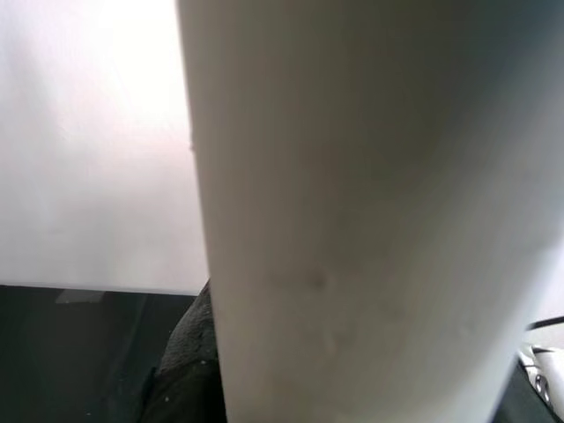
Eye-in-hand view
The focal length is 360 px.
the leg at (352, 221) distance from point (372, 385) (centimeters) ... 4.7
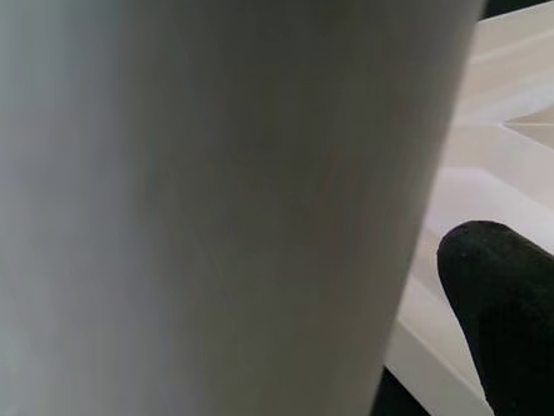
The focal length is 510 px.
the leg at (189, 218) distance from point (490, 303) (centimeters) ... 5.5
